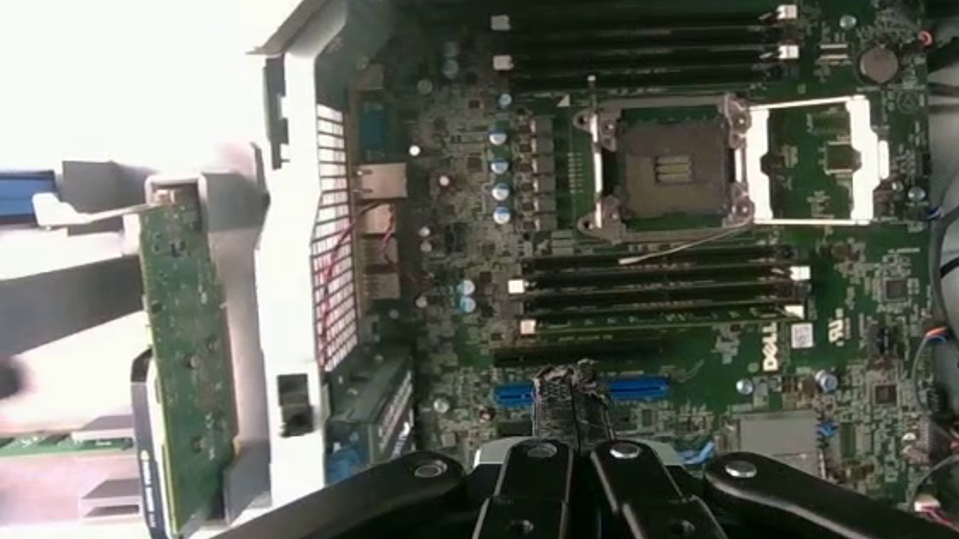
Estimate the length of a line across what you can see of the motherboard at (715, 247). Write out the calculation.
Physical span ~ 30.3 cm
Endpoints: (360, 247), (925, 247)
Span in the image = 925 - 360 = 565 px
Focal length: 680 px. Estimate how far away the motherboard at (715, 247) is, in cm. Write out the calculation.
Distance from the camera = focal length * physical span / span in the image = 680 * 30.3 / 565 = 36.5 cm
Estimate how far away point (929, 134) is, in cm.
36.6
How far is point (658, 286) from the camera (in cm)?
36.0
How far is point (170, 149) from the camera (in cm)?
37.0
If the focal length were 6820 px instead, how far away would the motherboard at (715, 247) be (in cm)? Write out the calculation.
Distance from the camera = focal length * physical span / span in the image = 6820 * 30.3 / 565 = 365.7 cm
